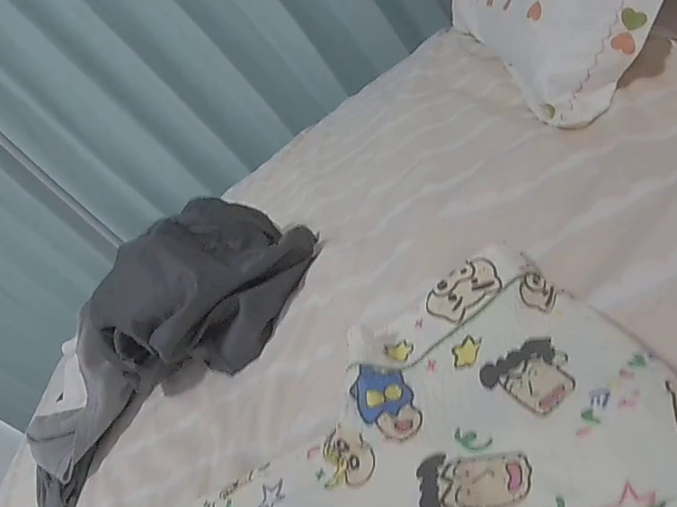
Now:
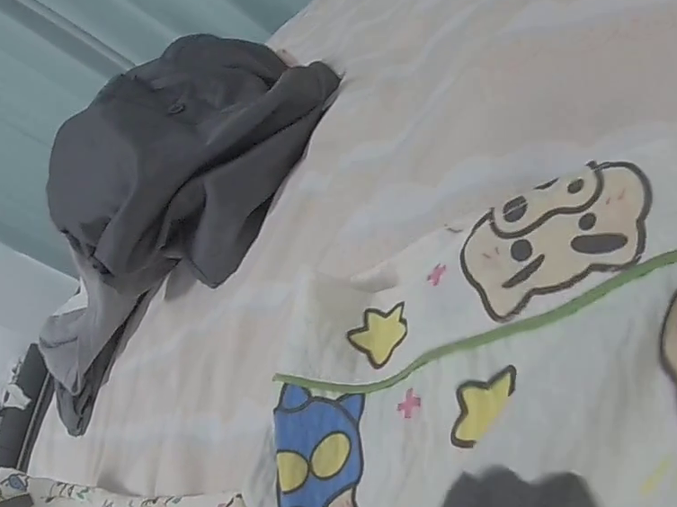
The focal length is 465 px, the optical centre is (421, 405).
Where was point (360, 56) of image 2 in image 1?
[329, 223]
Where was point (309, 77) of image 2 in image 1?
[303, 236]
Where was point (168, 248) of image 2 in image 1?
[197, 346]
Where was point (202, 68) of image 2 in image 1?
[224, 223]
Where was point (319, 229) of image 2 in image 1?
[331, 325]
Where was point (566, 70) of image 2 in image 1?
[469, 236]
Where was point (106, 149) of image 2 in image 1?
[165, 269]
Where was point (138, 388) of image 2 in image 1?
[152, 460]
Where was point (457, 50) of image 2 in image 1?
[406, 225]
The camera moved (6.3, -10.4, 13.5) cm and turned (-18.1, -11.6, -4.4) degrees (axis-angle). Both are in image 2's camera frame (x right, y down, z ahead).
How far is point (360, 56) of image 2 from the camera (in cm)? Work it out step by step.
Same point in image 1: (329, 223)
Lens distortion: too large to triangulate
Depth by eye ~ 31.6 cm
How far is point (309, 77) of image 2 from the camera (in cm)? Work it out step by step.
Same point in image 1: (303, 236)
Lens distortion: too large to triangulate
Depth by eye ~ 28.2 cm
